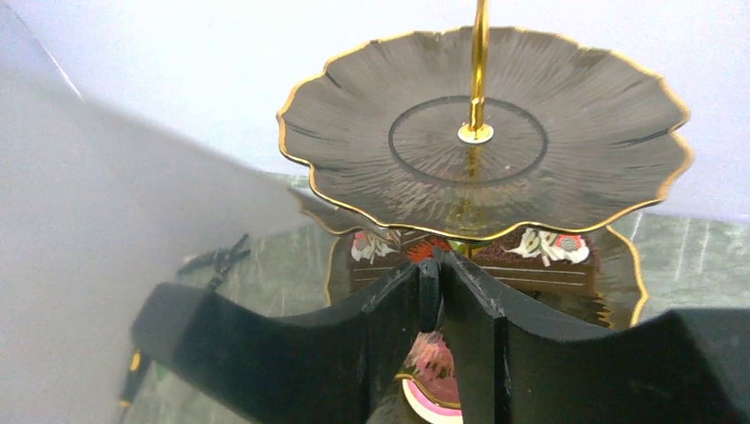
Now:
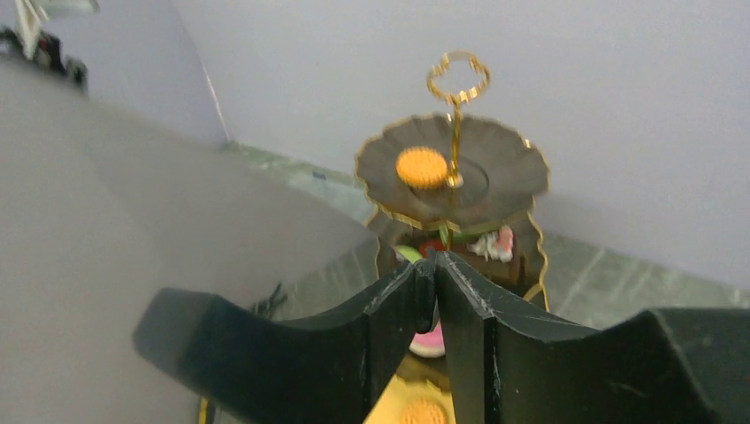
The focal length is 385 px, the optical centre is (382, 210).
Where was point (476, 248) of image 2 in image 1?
[519, 247]
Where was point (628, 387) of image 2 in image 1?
on the gripper
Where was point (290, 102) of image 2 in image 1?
[186, 87]
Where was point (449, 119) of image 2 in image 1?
[436, 39]
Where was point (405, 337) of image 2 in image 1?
on the gripper
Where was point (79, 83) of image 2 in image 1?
out of view
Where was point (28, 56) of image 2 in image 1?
out of view
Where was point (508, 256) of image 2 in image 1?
[583, 255]
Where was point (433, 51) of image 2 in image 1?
out of view
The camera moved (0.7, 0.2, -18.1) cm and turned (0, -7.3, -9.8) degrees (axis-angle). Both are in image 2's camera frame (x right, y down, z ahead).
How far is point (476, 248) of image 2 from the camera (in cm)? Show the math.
In image 1: (519, 247)
Lens distortion: small
With the camera's turn undone = (519, 247) rotated by (0, 7.3, 9.8) degrees = (568, 277)
Parallax in x = 568 − 476 = 92 px
Pixels from centre = 568 − 382 = 186 px
Depth = (focal length × move right − pixels from centre × move ahead) ÷ parallax = (385 × 0.7 − 186 × (-18.1)) ÷ 92 = (269.5 − (-3366.6)) ÷ 92 = 3636.1 ÷ 92 = 39.5 cm
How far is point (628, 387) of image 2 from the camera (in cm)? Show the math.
In image 1: it moves with the camera, so can't triangulate
Depth by eye ≈ 3.8 cm
